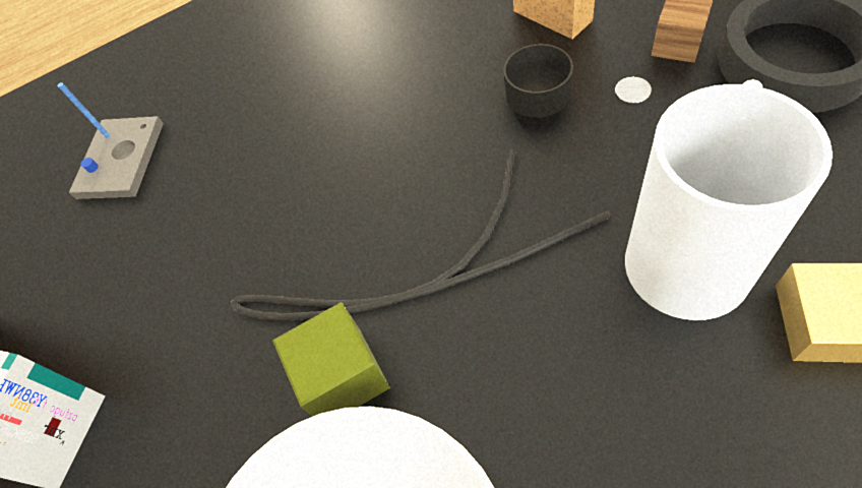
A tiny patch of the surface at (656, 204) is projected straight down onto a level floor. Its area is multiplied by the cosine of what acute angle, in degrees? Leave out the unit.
90
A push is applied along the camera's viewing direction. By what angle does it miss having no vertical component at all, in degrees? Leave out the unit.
58
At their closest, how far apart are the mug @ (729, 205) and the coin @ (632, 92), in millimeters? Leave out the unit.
82
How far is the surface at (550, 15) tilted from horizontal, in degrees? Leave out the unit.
90
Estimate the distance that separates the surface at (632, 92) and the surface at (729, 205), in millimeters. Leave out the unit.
201
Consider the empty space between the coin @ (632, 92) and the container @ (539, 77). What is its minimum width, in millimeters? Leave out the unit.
31
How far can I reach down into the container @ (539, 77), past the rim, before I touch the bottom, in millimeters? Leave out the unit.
20
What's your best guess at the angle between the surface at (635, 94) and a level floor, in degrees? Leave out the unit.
0
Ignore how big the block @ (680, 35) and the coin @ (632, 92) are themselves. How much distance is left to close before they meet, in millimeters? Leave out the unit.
25
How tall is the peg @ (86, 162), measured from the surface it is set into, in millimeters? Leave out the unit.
7
